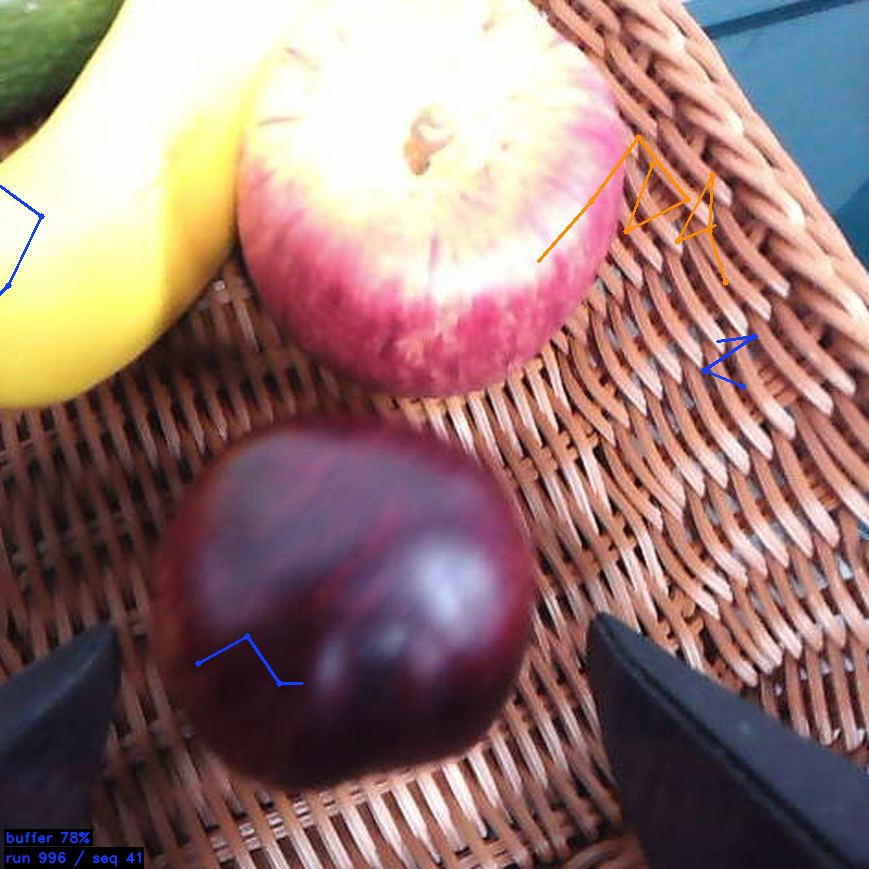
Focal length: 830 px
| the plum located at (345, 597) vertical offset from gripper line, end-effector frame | up by 13 mm |
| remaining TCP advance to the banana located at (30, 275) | 23 mm |
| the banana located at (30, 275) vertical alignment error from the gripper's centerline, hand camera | up by 50 mm |
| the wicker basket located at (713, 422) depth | 164 mm |
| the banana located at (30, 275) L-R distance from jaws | left by 50 mm |
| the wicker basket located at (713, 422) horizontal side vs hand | right |
